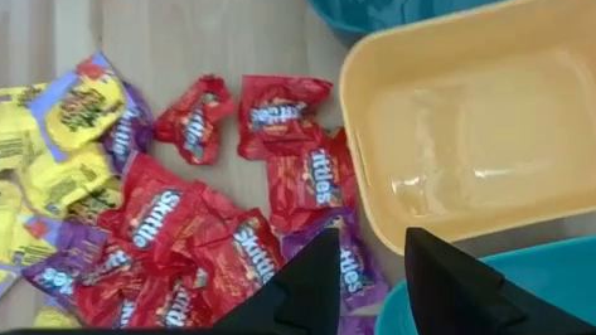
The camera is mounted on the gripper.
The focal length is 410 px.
the yellow packet near 10,140/the red candy packet near 279,127 closer to jaws:
The red candy packet
the orange bin near 528,119 forward offset from fingertips along the approach axis:
21.1 cm
the orange bin near 528,119 lateral offset from jaws:
13.5 cm right
